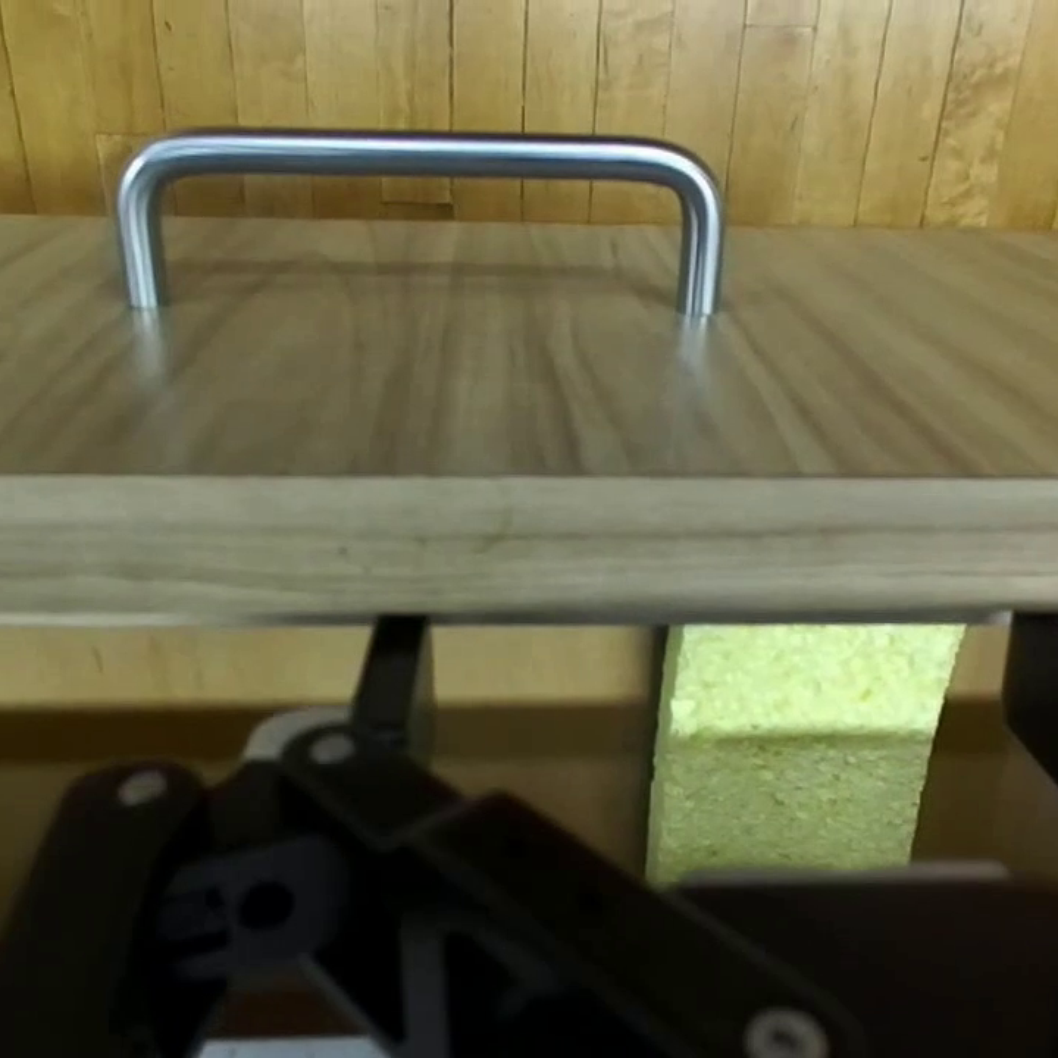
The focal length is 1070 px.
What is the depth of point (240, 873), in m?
0.103
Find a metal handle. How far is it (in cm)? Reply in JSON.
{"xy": [197, 152], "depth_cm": 18.2}
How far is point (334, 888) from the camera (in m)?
0.108
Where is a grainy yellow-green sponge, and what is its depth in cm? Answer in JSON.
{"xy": [798, 722], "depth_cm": 26.3}
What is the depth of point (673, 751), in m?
0.264
